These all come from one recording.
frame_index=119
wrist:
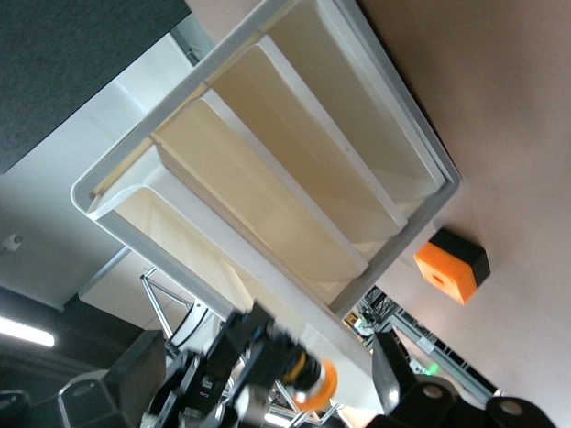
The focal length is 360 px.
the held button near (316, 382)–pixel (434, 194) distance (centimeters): 24.6
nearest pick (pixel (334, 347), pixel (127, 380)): pixel (127, 380)
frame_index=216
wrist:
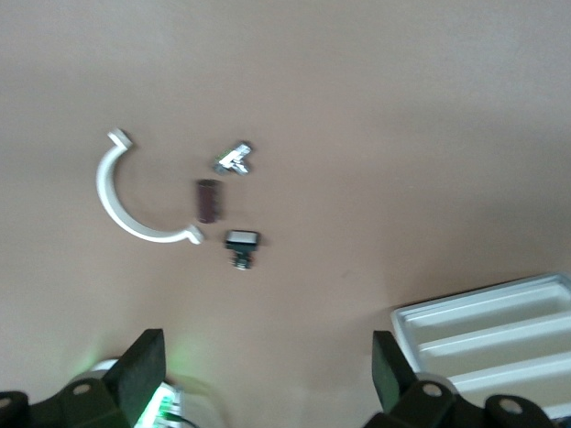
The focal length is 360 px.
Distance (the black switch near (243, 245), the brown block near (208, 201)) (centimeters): 8.4
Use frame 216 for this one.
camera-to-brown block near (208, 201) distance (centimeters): 52.4
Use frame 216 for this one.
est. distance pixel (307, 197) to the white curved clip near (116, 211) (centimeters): 29.2
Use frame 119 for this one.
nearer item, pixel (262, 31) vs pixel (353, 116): pixel (262, 31)
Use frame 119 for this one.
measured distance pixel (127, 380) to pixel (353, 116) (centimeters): 34.7
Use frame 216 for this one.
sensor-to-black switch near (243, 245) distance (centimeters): 54.3
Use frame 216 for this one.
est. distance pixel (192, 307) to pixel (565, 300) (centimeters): 61.5
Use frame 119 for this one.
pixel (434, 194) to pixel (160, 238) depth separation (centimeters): 8.3
